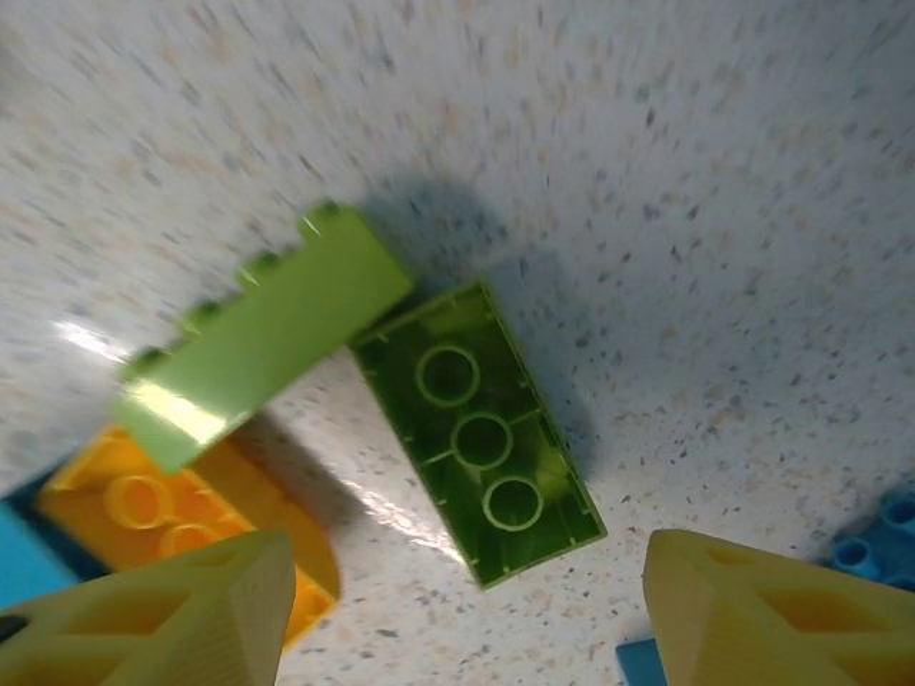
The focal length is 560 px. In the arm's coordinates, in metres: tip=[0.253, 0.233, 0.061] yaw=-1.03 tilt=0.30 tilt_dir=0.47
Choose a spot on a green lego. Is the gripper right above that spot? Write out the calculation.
Green lego: pixel (443, 368)
Going straight down, the gripper lands at: (463, 477)
Error right in the picture ≈ -0.003 m
Error up in the picture ≈ 0.025 m
Picture right, in the arm's axes = (cos(yaw), sin(yaw)) = (cos(-1.03), sin(-1.03)) = (0.515, -0.857)
Picture up, in the arm's axes = (-sin(yaw), cos(yaw)) = (0.857, 0.515)
Move = error right × picture right + error up × picture up = -0.003 × (0.515, -0.857) + 0.025 × (0.857, 0.515) = (0.020, 0.015) m
Target = tip + move = (0.253, 0.233) + (0.020, 0.015) = (0.273, 0.248) m
Length of the move = √(0.020² + 0.015²) = 0.025 m
Lined up (within 0.02 m)? 0.025 ≥ 0.02, so no
